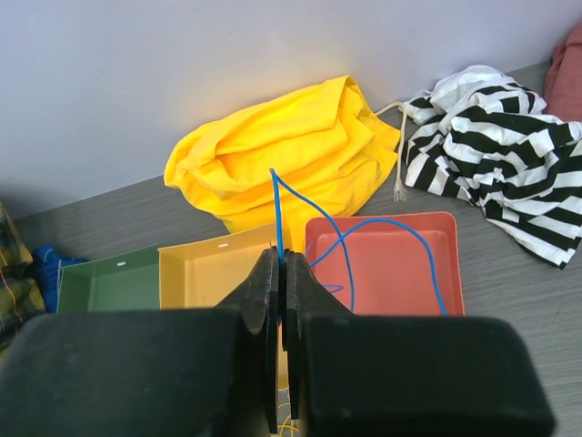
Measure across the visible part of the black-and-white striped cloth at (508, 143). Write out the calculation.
Physical span ≈ 15.5 cm
Edges: (474, 205), (536, 94)
Span in the image = √((536 − 474)² + (205 − 94)²) = 127 px
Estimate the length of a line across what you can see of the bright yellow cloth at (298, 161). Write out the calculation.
Physical span ≈ 33.1 cm
Edges: (187, 200), (394, 128)
Span in the image = √((394 − 187)² + (200 − 128)²) = 219 px
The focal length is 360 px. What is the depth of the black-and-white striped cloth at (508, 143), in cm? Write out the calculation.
Distance = focal length × physical span ÷ span in the image = 360 × 15.5 ÷ 127 = 43.9 cm
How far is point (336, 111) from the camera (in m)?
0.44
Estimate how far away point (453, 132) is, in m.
0.45
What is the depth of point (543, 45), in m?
0.49
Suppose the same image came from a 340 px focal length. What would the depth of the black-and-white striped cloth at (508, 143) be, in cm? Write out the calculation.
Distance = focal length × physical span ÷ span in the image = 340 × 15.5 ÷ 127 = 41.5 cm
